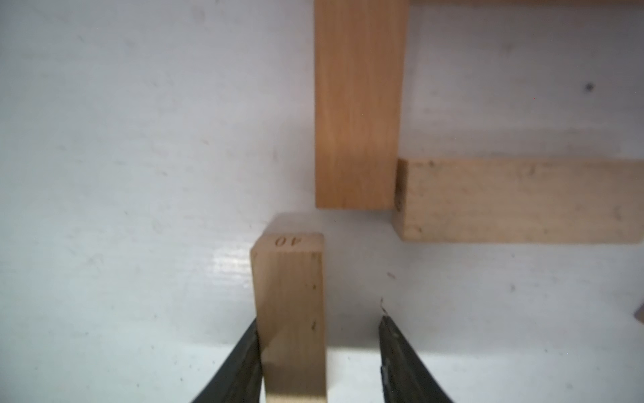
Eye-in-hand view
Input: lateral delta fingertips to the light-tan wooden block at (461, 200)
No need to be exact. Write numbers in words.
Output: four centimetres right
